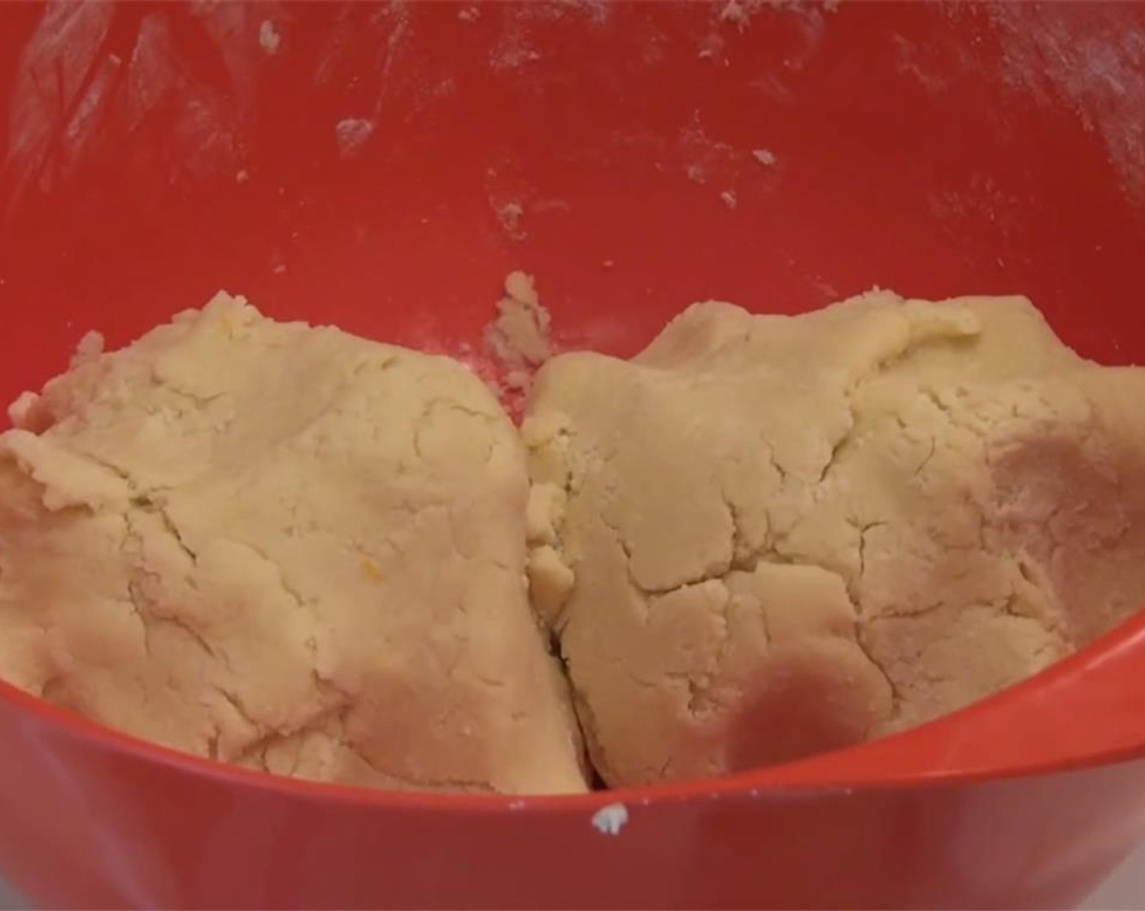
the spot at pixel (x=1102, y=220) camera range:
44 cm
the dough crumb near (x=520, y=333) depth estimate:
48 cm
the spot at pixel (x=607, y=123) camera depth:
47 cm
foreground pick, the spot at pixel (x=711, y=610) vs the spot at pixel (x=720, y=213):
the spot at pixel (x=711, y=610)
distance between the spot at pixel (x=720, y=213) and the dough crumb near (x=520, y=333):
5 cm
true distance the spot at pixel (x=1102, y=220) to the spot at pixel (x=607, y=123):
11 cm
